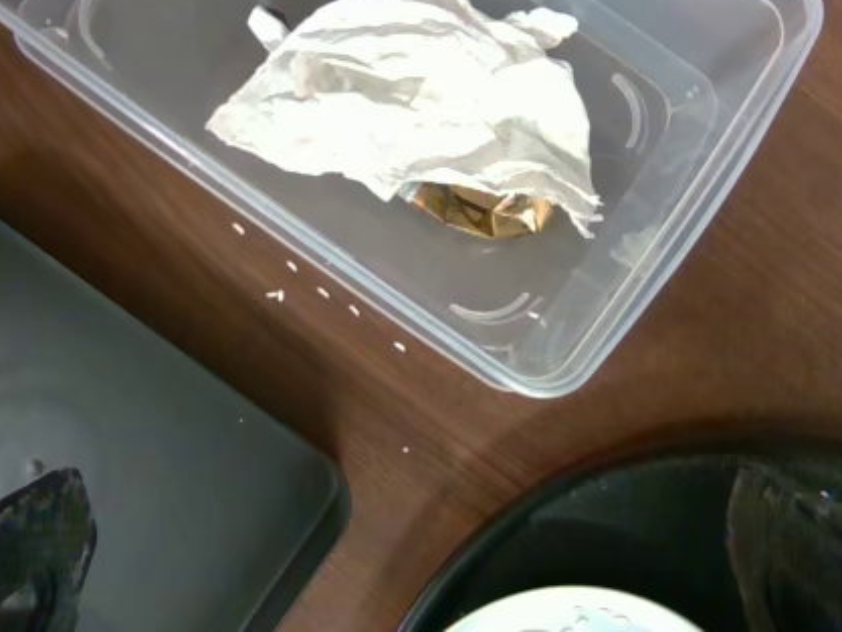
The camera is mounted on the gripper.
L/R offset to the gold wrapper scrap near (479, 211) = Right: 2.9 centimetres
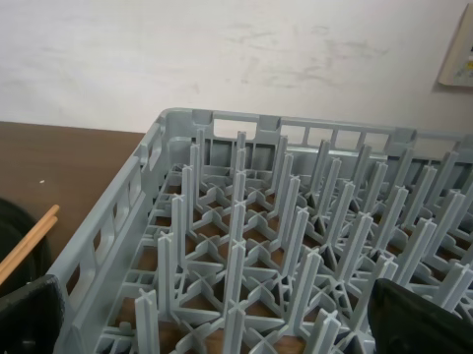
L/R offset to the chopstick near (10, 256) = Left: 19.0 centimetres
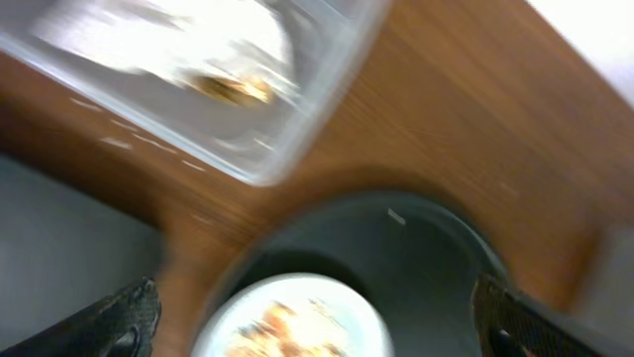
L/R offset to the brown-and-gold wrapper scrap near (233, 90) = Left: 7.2 centimetres
